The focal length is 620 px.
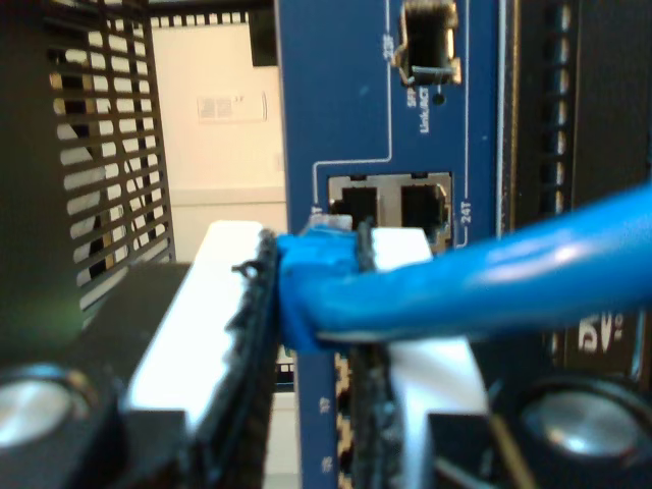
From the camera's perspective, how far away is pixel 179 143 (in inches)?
89.37

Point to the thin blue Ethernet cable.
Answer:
[488, 289]

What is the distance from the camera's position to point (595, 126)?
11.6cm

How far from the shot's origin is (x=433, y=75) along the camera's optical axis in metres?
0.124

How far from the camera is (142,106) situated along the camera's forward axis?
459 millimetres

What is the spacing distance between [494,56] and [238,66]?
2.173 meters

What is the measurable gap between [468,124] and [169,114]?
2.240 m

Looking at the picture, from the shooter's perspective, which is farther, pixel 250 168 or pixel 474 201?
pixel 250 168

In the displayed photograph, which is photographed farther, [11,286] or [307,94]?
[11,286]

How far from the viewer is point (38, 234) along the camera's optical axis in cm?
31.2

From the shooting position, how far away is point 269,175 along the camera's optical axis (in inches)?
91.55

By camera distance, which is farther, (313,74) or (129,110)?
(129,110)

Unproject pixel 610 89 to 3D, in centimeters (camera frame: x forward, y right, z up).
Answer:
(11.4, 5.1, 2.8)

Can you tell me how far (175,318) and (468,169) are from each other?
0.073m

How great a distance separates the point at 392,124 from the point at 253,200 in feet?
7.403

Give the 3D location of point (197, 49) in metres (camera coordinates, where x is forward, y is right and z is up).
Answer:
(2.170, -0.474, 0.671)

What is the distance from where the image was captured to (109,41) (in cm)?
40.2

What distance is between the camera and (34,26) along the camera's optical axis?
1.023ft
